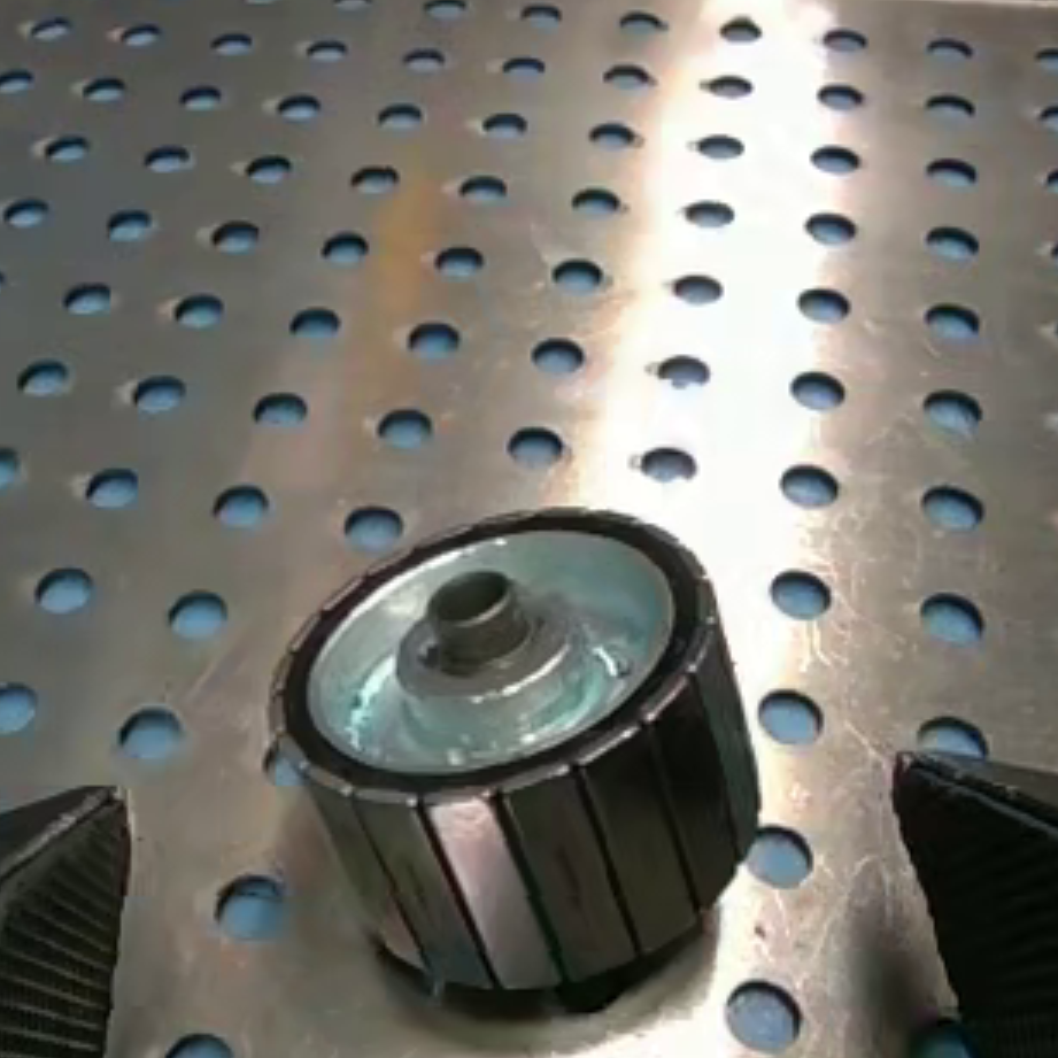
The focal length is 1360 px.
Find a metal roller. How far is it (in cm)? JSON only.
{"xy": [504, 715], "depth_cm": 10.4}
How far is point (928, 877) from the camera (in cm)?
10.0
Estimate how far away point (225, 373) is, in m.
0.169
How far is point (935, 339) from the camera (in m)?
0.166
